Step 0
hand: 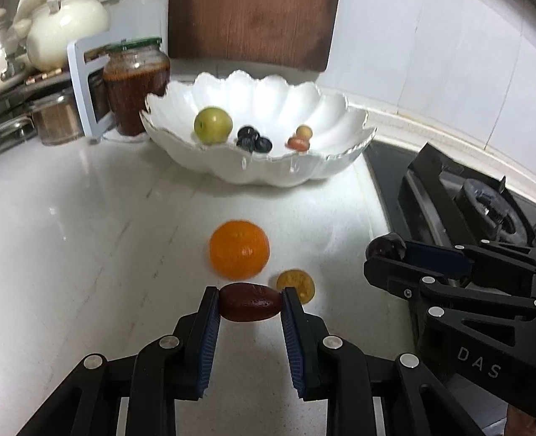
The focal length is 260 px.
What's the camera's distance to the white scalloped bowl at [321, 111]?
37.7cm.
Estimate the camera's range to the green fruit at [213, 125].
29.2cm.
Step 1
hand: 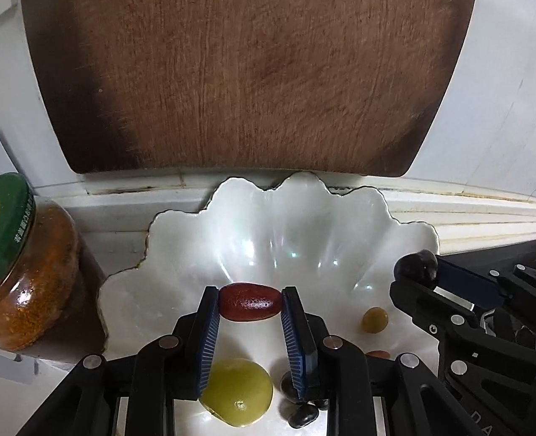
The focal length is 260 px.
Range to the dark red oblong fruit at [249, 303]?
11.1cm.
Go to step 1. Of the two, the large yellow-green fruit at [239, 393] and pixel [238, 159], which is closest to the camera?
The large yellow-green fruit at [239, 393].
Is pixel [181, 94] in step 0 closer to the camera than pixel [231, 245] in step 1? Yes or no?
No.
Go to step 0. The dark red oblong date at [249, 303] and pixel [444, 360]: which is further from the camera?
The dark red oblong date at [249, 303].
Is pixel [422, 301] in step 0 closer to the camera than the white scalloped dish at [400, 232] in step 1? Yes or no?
Yes.
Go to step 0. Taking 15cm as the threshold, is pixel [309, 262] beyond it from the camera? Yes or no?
Yes.
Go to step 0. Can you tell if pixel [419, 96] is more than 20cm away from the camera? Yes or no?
Yes.
